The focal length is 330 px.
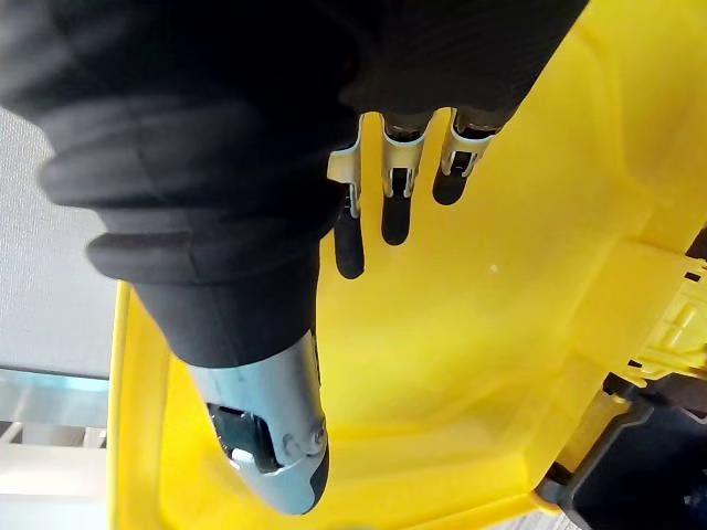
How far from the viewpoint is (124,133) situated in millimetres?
46

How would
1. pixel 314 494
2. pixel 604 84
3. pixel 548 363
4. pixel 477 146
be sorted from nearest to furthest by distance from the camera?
pixel 314 494 → pixel 477 146 → pixel 604 84 → pixel 548 363

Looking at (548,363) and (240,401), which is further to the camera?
(548,363)

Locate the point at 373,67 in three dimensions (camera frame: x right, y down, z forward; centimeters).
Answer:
(0.5, -3.8, 5.9)

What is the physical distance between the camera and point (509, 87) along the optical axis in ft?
0.249

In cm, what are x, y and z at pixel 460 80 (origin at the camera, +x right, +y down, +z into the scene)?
(2.5, -4.2, 7.0)

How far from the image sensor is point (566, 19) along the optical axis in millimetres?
62

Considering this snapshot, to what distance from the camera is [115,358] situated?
10.6 cm

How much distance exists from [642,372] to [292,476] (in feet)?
0.887

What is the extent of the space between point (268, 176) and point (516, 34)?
0.174 feet

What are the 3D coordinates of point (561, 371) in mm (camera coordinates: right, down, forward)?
(176, 76, 269)

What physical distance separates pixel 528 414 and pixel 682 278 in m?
0.142

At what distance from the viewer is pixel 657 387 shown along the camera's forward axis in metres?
0.248

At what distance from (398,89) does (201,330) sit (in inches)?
2.49

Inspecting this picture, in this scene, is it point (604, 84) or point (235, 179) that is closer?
point (235, 179)

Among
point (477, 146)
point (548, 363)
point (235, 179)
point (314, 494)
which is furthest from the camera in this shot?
point (548, 363)

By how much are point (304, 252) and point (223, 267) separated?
1.5 centimetres

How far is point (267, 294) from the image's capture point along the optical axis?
6.1 cm

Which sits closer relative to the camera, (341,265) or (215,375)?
(215,375)

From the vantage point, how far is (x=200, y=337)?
0.205ft

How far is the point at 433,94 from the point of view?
0.074 metres

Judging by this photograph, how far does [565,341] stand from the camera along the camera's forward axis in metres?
0.266

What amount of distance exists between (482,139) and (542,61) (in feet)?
0.170
